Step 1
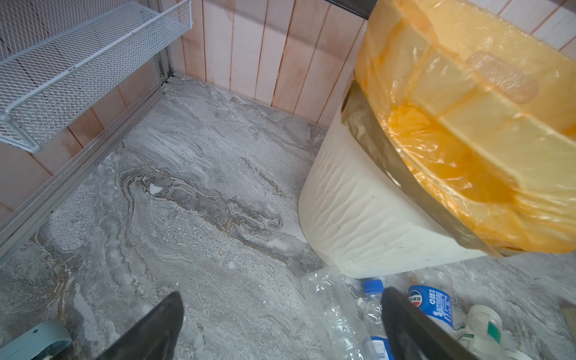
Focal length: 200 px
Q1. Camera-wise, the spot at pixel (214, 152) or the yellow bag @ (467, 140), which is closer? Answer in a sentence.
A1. The yellow bag @ (467, 140) is in front.

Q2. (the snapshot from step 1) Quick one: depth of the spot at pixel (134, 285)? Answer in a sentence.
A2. The camera is 271 mm from the spot at pixel (134, 285).

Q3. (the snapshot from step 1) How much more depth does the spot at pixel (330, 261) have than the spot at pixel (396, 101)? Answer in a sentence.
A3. It's 189 mm deeper.

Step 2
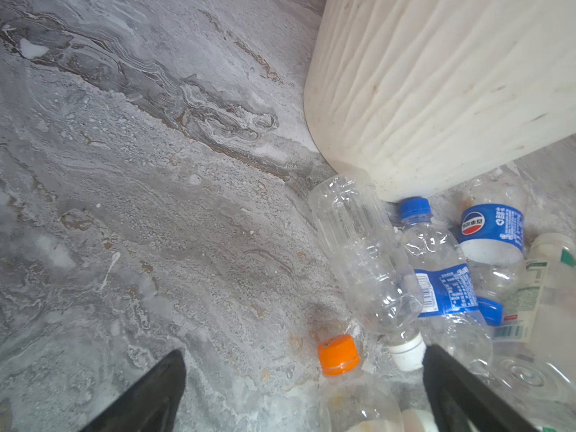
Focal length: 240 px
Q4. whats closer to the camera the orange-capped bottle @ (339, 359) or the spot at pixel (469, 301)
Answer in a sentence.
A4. The orange-capped bottle @ (339, 359) is closer.

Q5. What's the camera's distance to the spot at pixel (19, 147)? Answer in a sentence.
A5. I'd estimate 213 mm.

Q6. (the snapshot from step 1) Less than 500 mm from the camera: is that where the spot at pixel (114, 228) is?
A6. Yes.

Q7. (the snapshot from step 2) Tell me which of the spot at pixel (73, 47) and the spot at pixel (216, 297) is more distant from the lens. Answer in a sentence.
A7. The spot at pixel (73, 47), it's more distant.

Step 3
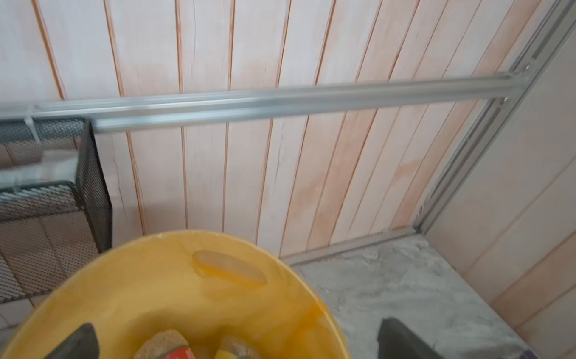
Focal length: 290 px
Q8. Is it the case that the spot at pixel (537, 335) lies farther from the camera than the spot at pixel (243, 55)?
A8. Yes.

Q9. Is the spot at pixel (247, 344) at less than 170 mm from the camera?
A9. No.

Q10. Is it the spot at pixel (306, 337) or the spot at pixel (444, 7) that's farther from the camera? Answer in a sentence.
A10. My answer is the spot at pixel (444, 7).

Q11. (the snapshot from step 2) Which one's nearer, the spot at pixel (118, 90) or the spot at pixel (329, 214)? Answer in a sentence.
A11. The spot at pixel (329, 214) is nearer the lens.

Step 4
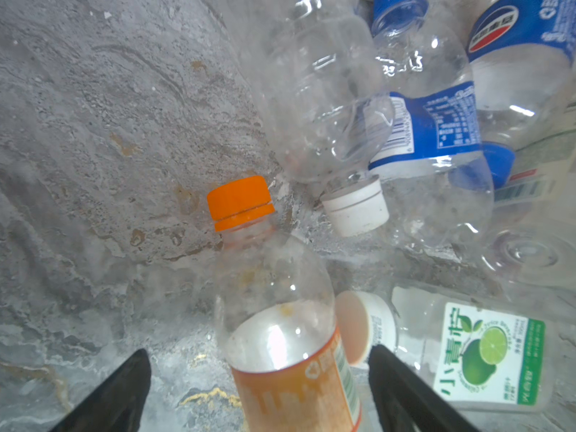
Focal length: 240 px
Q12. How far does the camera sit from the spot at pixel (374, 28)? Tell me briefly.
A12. Close to 176 mm.

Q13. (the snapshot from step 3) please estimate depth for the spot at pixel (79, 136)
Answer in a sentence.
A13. That's 270 mm.

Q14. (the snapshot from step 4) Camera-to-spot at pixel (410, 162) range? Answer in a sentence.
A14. The depth is 145 mm.

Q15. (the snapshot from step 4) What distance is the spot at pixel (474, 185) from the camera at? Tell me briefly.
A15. Looks like 145 mm.

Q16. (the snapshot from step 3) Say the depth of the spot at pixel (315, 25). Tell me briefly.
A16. 398 mm or so.

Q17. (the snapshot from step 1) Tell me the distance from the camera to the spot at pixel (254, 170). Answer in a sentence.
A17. I'd estimate 415 mm.

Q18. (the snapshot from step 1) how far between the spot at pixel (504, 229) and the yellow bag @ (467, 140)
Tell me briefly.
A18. 67 mm

